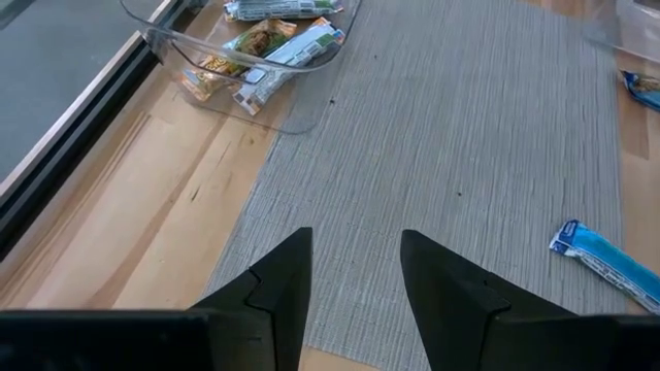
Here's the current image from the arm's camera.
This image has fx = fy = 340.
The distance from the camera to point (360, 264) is 11.4 inches.
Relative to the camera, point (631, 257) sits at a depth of 12.7 inches.
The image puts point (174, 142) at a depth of 12.4 inches.
